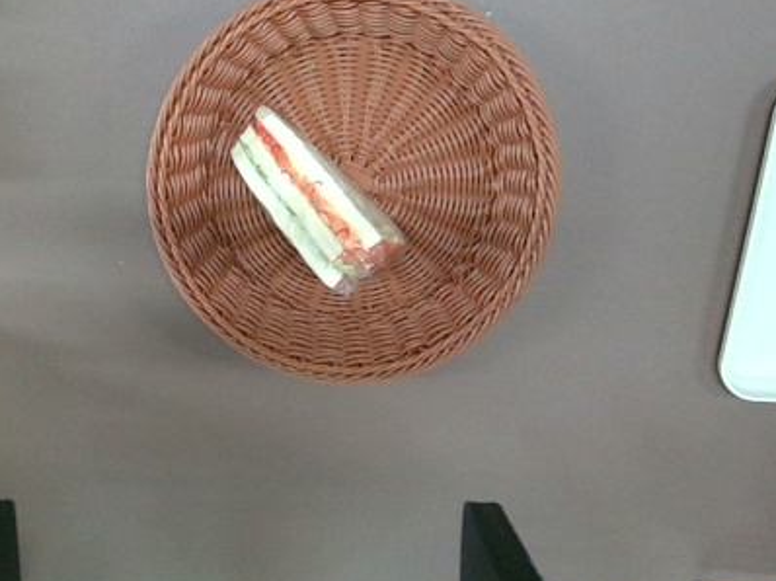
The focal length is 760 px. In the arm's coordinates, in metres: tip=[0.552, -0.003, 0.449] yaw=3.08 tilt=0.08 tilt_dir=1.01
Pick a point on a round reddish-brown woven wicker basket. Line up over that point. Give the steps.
Round reddish-brown woven wicker basket: pixel (394, 77)
Going straight down, the gripper lands at: (299, 229)
Gap right in the picture ≈ 0.068 m
Gap up in the picture ≈ 0.097 m
Picture right, in the arm's axes = (cos(yaw), sin(yaw)) = (cos(3.08), sin(3.08)) = (-0.998, 0.062)
Picture up, in the arm's axes = (-sin(yaw), cos(yaw)) = (-0.062, -0.998)
Move = gap right × picture right + gap up × picture up = 0.068 × (-0.998, 0.062) + 0.097 × (-0.062, -0.998) = (-0.074, -0.093) m
Goal = tip + move = (0.552, -0.003) + (-0.074, -0.093) = (0.478, -0.096) m
Distance to move = √((-0.074)² + (-0.093)²) = 0.119 m
Lined up already (within 0.02 m)? 0.119 ≥ 0.02, so no
